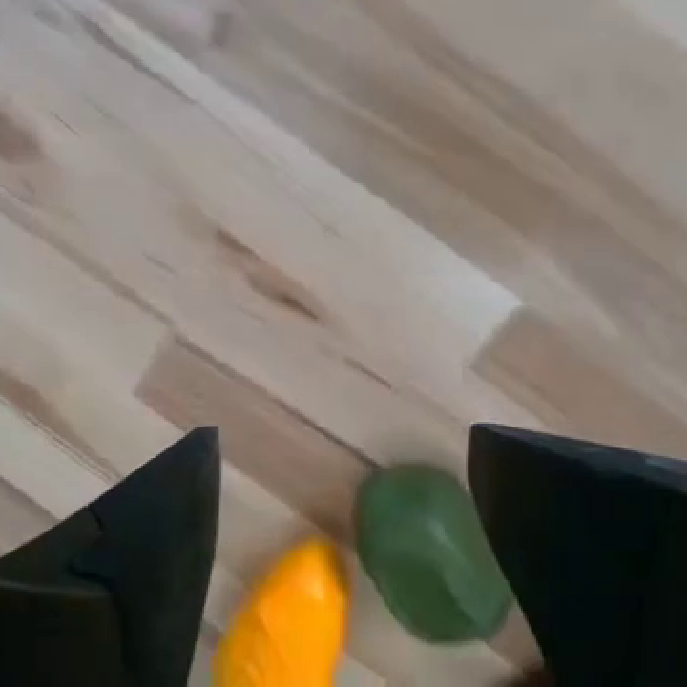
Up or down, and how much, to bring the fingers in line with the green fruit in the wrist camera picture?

down 8.9 cm

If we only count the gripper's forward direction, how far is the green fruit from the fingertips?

8.2 cm

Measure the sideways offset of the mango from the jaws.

left 1.4 cm

